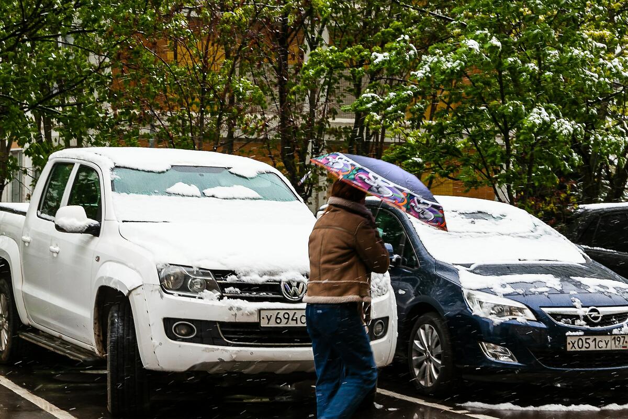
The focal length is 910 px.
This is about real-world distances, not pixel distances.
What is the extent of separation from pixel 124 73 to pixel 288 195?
33.4ft

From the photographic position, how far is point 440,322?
737 centimetres

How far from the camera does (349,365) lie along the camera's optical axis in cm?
496

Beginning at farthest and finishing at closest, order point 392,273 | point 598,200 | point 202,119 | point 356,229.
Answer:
point 598,200 > point 202,119 > point 392,273 > point 356,229

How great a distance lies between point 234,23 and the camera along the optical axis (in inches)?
591

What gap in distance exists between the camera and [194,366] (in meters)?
5.73

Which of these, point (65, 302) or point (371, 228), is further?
point (65, 302)

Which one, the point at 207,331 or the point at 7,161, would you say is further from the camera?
the point at 7,161

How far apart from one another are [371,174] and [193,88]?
1028cm

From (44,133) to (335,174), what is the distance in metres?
19.8

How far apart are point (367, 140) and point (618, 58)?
732 centimetres

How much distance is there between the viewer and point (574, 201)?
1730cm

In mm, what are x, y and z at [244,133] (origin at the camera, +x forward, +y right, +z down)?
(15914, -1211, -1321)

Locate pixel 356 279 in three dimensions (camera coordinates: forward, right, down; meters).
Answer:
(4.93, 0.23, 0.38)

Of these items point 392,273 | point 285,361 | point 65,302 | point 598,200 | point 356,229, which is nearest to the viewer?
point 356,229

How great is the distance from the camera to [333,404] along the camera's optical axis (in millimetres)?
4945

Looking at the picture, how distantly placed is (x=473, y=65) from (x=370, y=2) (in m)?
7.29

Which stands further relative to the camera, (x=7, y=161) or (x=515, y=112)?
(x=7, y=161)

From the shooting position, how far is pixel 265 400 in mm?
7062

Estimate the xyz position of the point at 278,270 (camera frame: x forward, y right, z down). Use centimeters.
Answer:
(594, -23, 40)

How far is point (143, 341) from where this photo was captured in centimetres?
576

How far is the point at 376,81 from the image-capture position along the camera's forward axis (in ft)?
46.1

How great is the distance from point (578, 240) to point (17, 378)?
6.27 meters
